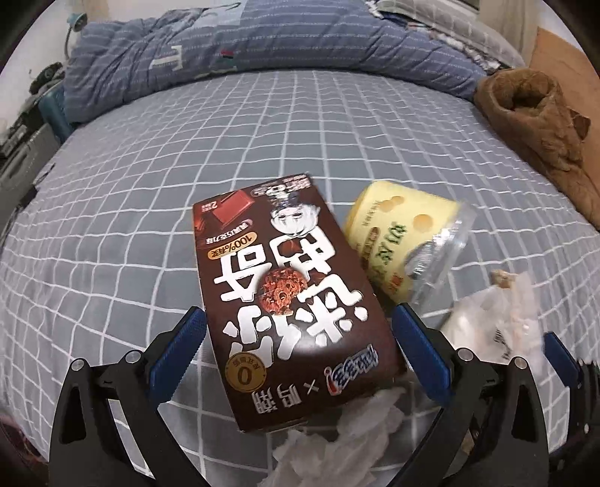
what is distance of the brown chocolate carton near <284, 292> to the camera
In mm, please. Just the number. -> 116
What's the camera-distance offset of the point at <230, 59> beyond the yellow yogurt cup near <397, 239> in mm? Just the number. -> 352
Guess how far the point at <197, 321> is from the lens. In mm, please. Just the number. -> 100
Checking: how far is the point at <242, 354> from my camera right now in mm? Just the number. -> 100
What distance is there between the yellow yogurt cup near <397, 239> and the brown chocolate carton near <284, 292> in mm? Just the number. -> 63
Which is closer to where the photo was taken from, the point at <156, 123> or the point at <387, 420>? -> point at <387, 420>
